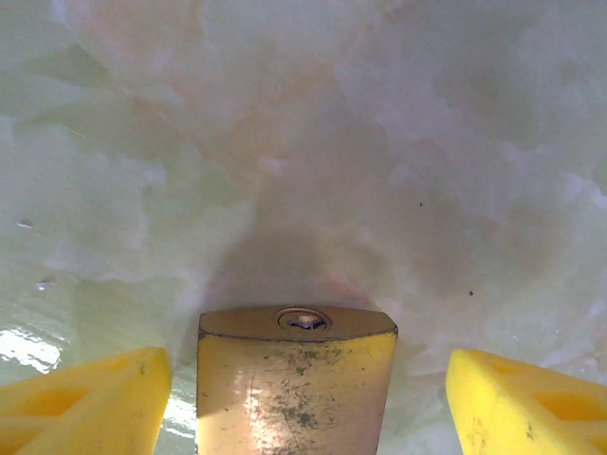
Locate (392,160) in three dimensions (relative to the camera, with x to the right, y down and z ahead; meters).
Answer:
(0.022, -0.017, 0.094)

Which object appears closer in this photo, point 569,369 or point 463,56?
point 463,56

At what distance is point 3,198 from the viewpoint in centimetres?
7.8

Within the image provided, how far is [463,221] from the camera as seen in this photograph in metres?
0.103

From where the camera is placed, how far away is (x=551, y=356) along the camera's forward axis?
0.408ft

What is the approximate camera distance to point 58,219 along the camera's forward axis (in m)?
0.081

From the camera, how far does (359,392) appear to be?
0.256 feet

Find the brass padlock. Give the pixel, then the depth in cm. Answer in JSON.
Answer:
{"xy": [294, 391], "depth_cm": 7.4}

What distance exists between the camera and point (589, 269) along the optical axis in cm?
11.8

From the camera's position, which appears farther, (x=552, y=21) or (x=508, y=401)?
(x=552, y=21)

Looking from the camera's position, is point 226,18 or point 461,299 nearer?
point 226,18

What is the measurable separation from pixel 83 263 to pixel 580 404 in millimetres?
103

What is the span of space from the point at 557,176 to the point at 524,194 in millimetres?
12

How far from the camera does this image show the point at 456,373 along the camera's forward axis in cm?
8.6

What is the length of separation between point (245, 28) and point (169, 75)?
0.019m

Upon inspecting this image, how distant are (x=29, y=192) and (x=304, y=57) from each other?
0.066 m

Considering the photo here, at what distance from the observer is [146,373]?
7.8cm

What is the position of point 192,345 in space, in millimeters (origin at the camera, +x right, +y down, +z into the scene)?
(-29, 30, 95)
